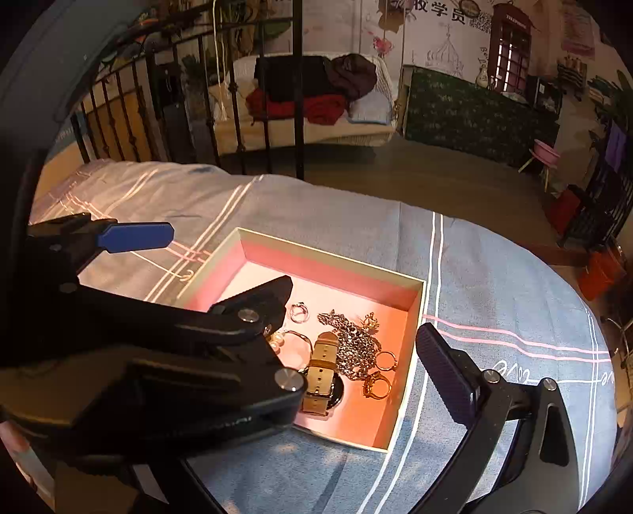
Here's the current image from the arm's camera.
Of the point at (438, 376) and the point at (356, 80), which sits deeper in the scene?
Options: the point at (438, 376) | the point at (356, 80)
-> the point at (356, 80)
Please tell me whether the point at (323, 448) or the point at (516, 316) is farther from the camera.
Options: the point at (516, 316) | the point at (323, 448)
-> the point at (516, 316)
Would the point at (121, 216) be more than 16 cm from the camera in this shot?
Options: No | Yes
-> Yes
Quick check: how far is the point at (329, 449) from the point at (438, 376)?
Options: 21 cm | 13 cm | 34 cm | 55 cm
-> 13 cm
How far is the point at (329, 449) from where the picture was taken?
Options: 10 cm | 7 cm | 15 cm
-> 15 cm
